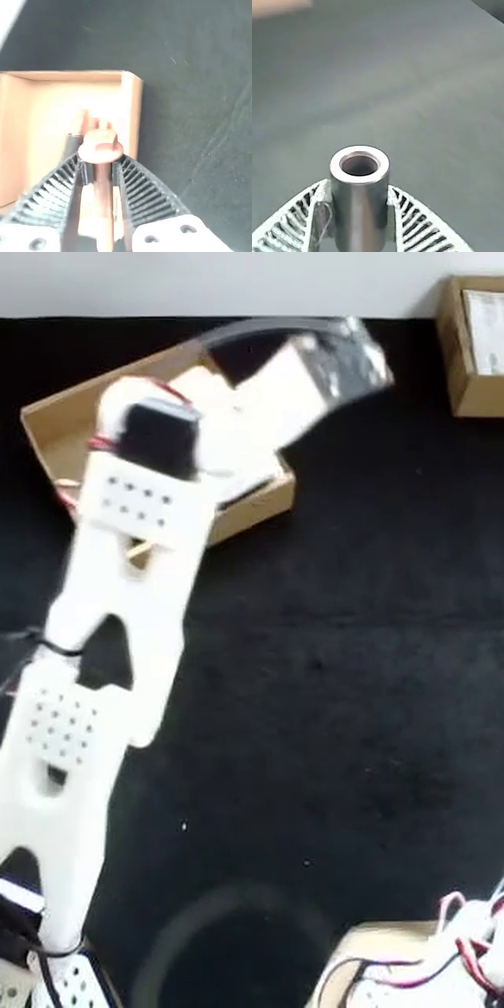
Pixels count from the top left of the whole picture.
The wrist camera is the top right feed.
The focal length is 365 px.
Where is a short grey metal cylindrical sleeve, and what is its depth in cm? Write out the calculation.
Position in the image: (358, 212)
Opposite edges: (333, 202), (386, 202)
Size in the image = 386 - 333 = 53 px
Physical size: about 1.7 cm
Depth = focal length * physical size / size in the image = 365 * 1.7 / 53 = 11.7 cm
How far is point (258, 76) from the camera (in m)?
0.372
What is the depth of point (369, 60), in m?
0.415
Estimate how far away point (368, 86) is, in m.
0.386
